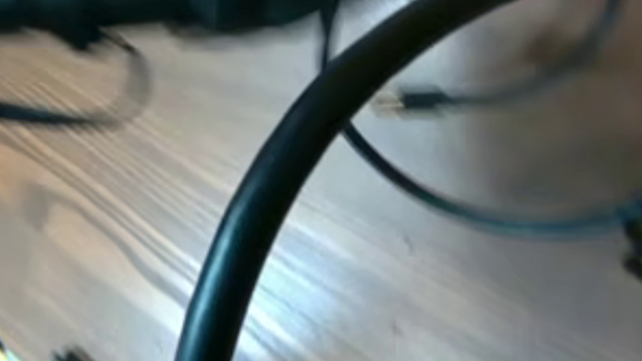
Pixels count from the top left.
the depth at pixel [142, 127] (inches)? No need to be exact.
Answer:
20 inches
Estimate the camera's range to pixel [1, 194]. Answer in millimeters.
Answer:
644 millimeters
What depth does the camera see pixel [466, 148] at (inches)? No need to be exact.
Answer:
15 inches
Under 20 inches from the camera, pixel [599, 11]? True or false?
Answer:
True
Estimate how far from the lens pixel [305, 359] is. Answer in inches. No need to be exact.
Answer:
18 inches
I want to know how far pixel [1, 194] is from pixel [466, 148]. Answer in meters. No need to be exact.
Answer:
0.47 meters
